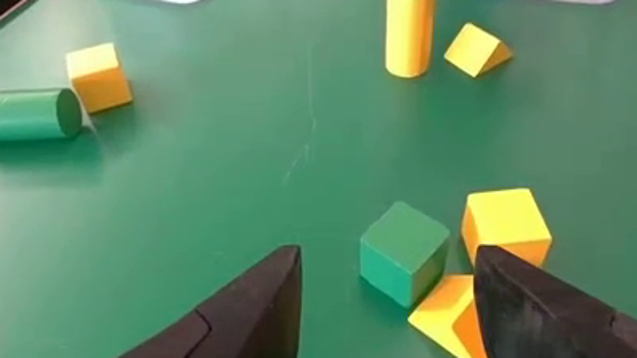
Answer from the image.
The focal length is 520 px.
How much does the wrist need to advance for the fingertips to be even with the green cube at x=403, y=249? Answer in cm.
10.4 cm
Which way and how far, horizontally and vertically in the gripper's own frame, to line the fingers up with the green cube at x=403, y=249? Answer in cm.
right: 1.4 cm, down: 4.9 cm
